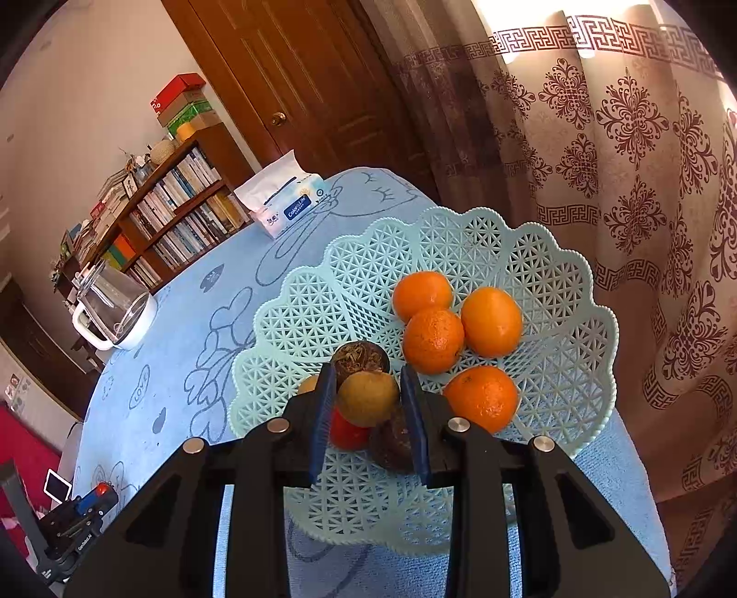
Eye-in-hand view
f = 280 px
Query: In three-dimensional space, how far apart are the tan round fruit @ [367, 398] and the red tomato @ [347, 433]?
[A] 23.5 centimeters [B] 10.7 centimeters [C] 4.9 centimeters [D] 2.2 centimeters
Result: [C] 4.9 centimeters
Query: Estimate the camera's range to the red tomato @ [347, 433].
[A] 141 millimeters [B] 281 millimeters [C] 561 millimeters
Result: [A] 141 millimeters
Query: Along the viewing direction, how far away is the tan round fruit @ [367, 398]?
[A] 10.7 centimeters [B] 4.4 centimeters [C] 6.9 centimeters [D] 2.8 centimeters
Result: [A] 10.7 centimeters
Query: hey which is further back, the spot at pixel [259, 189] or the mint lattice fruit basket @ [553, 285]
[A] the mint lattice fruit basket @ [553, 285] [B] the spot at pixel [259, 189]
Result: [B] the spot at pixel [259, 189]
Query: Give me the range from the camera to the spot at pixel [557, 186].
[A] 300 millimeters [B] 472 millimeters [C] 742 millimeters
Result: [B] 472 millimeters
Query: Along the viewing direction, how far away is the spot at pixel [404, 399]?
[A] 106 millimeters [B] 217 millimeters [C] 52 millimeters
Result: [A] 106 millimeters
